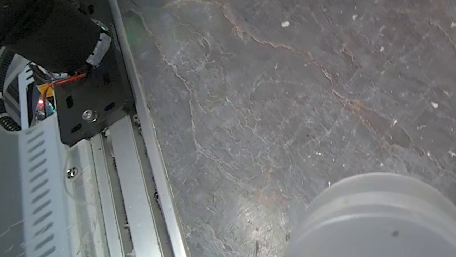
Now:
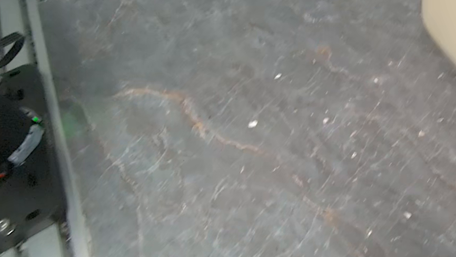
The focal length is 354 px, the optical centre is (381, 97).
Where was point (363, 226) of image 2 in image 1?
[389, 115]
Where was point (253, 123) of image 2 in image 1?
[285, 23]
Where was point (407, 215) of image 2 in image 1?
[434, 105]
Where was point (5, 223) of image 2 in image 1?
[89, 113]
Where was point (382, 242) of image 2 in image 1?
[408, 130]
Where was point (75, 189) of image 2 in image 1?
[140, 86]
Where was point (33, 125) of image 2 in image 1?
[102, 33]
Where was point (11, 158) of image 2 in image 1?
[88, 61]
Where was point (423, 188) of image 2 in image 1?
[452, 78]
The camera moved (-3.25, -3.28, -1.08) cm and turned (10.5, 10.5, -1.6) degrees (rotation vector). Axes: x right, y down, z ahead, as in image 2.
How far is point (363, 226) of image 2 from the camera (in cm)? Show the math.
In image 1: (389, 115)
Lens distortion: small, but non-square pixels can throw off triangulation
Depth by eye: about 29.4 cm
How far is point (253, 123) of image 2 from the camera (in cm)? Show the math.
In image 1: (285, 23)
Lens distortion: small, but non-square pixels can throw off triangulation
Depth by eye: about 35.3 cm
